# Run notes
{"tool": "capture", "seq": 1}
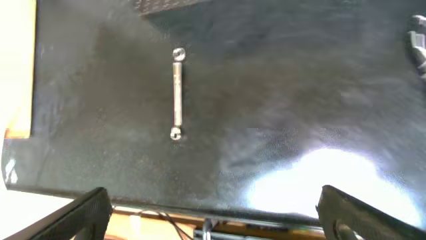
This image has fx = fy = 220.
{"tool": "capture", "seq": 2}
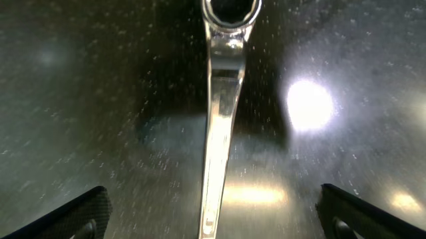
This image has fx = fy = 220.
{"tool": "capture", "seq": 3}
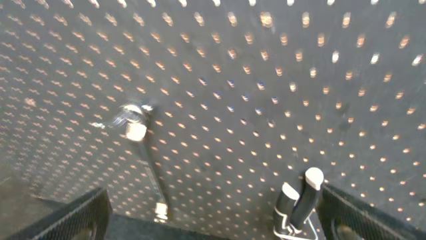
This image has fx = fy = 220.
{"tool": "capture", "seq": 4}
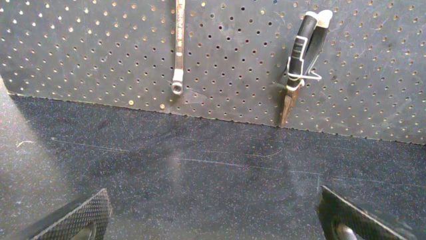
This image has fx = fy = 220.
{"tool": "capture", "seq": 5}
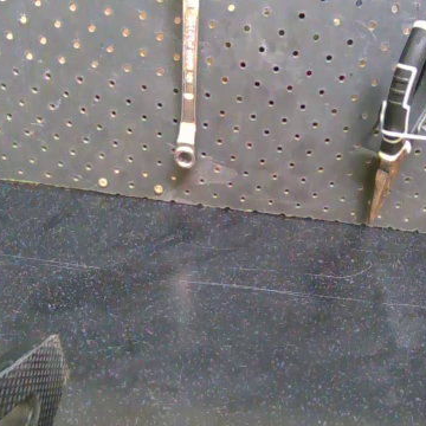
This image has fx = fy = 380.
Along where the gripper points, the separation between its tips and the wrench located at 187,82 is 23.4 centimetres.
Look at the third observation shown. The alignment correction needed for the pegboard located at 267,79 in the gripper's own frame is 4.1 centimetres right and 2.5 centimetres up.
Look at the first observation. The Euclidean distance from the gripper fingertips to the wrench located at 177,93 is 38.1 centimetres.
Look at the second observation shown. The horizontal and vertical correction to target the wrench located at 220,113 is 0.4 centimetres right and 3.4 centimetres up.
